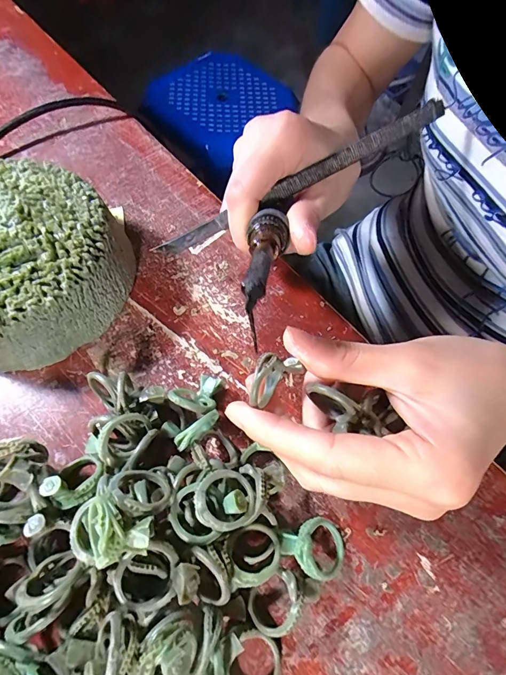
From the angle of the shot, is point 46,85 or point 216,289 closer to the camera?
point 216,289

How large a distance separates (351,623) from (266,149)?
21.6cm

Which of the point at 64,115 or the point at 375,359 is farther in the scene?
the point at 64,115

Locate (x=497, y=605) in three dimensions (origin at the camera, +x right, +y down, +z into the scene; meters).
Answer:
(0.105, 0.115, 0.157)

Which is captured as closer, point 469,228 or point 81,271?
point 81,271

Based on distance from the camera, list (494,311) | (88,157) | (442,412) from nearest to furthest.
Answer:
(442,412)
(88,157)
(494,311)

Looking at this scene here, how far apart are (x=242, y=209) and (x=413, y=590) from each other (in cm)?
19.0

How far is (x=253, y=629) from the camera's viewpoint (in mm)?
144

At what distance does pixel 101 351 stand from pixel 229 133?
683mm

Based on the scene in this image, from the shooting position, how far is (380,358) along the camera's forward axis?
5.66 inches

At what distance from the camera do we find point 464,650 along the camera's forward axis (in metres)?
0.149

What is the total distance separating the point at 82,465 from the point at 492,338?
11.77 inches

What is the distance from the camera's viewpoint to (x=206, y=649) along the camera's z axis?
0.420 feet

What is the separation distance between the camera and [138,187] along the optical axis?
248mm

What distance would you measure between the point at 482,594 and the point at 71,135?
36.2 cm

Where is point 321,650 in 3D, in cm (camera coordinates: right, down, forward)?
(2.8, 12.7, 14.8)

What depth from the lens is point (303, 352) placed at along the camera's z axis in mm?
143

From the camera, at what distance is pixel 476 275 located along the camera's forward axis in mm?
276

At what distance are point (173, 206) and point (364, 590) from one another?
0.774 feet

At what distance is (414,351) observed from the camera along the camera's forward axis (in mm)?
145

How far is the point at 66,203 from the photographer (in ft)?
0.603

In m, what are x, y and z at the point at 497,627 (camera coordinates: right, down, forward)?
(0.103, 0.122, 0.153)

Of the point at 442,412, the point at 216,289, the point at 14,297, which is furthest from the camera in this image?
the point at 216,289
